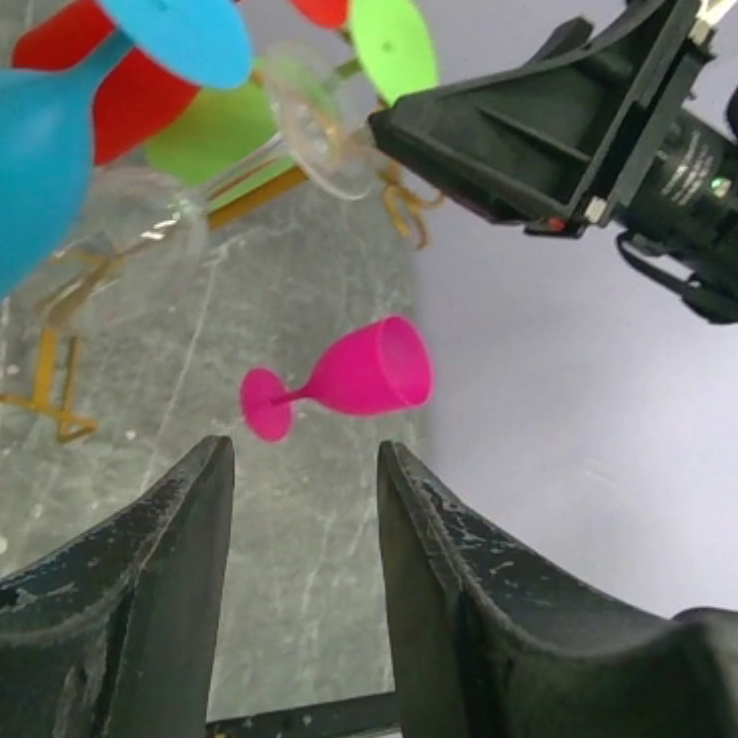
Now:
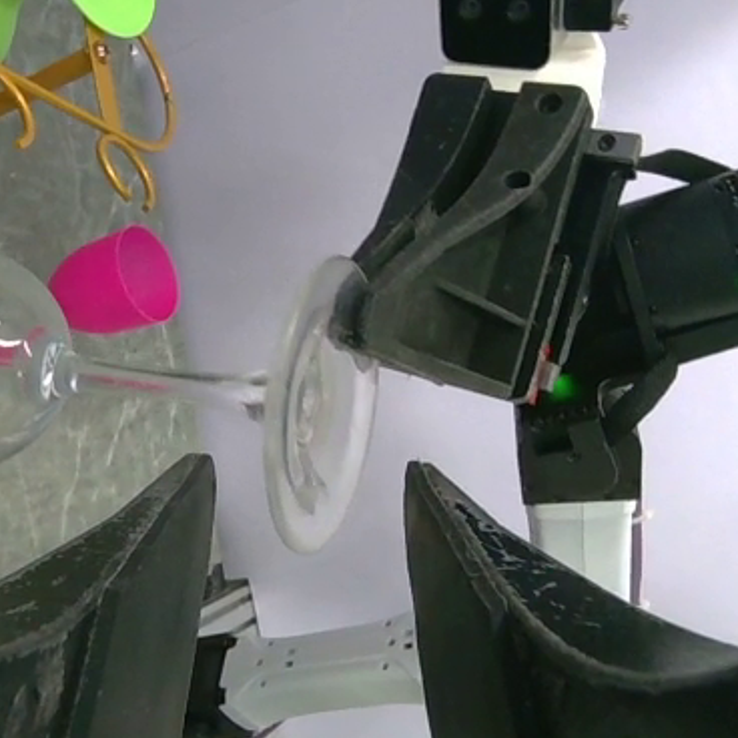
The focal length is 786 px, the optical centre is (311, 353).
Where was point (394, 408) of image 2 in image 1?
[650, 533]
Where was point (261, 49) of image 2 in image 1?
hidden
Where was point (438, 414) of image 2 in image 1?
[701, 544]
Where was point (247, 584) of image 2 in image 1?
hidden
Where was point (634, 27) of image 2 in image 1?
out of view
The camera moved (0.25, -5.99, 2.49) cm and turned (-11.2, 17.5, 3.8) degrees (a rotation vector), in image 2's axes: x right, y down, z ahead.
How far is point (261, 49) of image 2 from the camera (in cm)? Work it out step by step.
Match in image 1: hidden, so can't triangulate
Depth by eye ≈ 102.0 cm
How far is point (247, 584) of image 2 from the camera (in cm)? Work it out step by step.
Match in image 1: hidden, so can't triangulate
Depth by eye ≈ 100.2 cm
